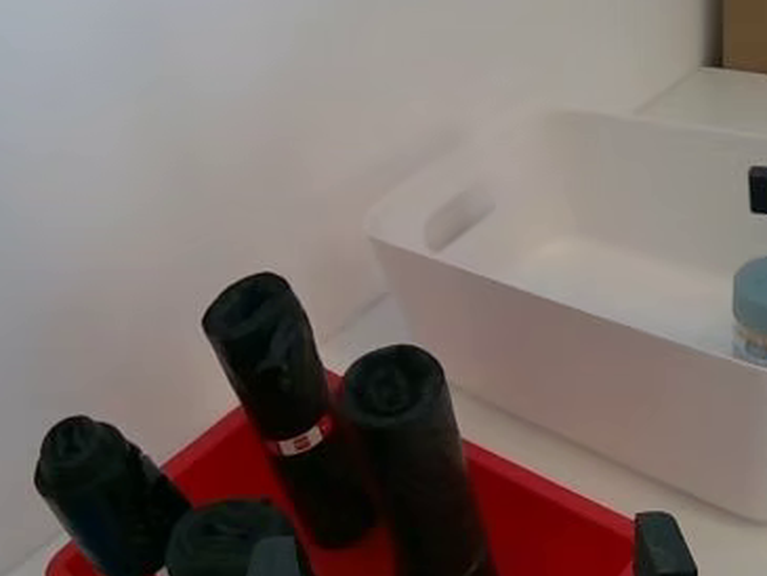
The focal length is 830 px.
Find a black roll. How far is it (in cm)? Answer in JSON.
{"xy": [394, 398], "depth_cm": 30.7}
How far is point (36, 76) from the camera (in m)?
0.425
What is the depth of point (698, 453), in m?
0.405
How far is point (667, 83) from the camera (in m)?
0.879
